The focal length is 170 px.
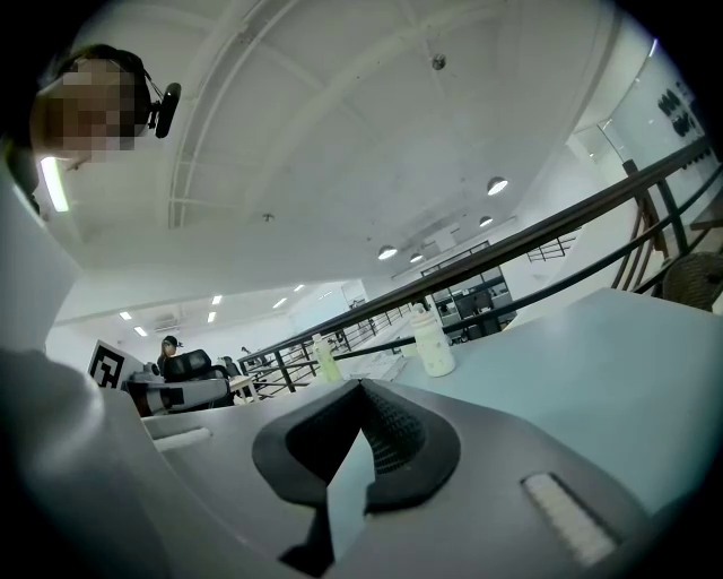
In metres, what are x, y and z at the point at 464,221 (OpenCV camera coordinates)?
(3.879, -2.657, 5.611)

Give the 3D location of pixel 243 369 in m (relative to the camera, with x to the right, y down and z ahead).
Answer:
(-1.795, 1.177, 2.172)

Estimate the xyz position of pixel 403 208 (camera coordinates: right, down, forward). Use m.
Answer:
(1.215, -2.393, 4.575)

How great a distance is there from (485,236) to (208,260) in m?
8.503

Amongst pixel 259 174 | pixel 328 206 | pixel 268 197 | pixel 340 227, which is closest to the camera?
pixel 259 174

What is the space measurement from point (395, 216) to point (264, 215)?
12.106 feet

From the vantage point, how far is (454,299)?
7116 millimetres

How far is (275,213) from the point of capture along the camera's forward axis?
10.211 ft

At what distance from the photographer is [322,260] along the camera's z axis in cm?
443.4

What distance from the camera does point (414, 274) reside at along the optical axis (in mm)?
7687

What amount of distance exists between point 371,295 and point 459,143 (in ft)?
17.481

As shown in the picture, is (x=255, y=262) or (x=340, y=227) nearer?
(x=255, y=262)

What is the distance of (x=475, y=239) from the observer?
5.983 m

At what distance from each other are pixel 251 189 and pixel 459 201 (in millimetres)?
5748

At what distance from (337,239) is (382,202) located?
1.614 meters

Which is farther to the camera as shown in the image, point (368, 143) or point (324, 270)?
point (324, 270)

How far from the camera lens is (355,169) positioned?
2874mm

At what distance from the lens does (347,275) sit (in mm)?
5179

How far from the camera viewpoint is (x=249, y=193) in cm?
241.5

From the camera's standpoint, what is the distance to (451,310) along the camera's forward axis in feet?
23.560

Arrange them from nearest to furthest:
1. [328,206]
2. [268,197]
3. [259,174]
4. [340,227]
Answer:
1. [259,174]
2. [268,197]
3. [328,206]
4. [340,227]

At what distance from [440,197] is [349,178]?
2.936m

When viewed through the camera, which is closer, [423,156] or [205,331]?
[423,156]
